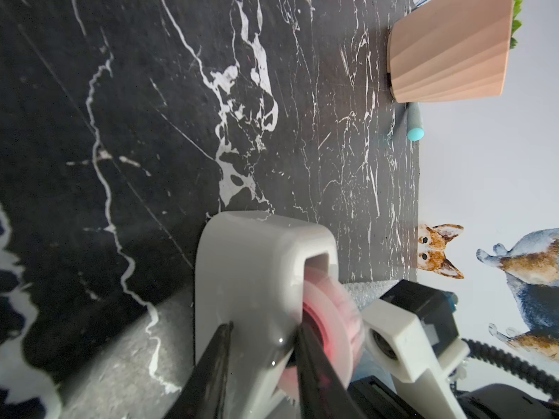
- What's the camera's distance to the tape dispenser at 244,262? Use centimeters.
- 9.3 centimeters
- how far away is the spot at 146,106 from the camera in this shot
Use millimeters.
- 88 millimeters
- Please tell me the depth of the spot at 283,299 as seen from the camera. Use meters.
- 0.084 meters
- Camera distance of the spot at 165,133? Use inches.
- 3.7 inches
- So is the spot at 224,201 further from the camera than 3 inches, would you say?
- Yes
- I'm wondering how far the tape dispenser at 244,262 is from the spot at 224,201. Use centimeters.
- 4.0 centimeters
